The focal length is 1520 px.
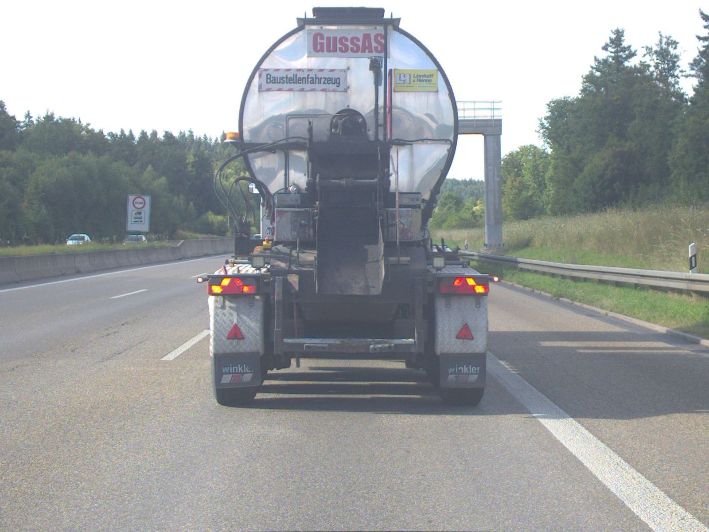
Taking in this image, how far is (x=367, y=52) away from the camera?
538 inches

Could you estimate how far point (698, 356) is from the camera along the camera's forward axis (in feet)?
64.3

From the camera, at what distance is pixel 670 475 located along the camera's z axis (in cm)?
985

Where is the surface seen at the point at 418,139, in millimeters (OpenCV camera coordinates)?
(574, -1137, 13717)

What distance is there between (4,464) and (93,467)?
60 cm

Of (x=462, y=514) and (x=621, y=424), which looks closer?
(x=462, y=514)

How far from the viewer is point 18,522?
8.06 m

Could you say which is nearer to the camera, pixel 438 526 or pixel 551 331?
pixel 438 526

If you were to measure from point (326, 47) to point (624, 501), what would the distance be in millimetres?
6123

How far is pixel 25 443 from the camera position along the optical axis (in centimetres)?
1120

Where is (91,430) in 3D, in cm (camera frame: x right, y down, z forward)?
(-207, 129, 1196)

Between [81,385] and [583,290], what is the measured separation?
76.7ft

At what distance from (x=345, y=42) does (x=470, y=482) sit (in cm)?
531

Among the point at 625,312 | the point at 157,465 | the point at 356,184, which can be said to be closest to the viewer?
the point at 157,465

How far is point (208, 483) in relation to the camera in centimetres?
948

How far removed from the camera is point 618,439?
38.2ft

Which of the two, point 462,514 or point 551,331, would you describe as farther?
point 551,331

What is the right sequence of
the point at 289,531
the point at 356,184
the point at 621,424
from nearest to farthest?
the point at 289,531, the point at 621,424, the point at 356,184

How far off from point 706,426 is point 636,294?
65.6 feet

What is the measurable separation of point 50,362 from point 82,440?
281 inches

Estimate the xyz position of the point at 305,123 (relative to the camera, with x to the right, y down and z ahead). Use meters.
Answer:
(-0.44, -1.27, 13.65)

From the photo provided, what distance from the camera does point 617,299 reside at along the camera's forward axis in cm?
3222

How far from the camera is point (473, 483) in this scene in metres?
9.51
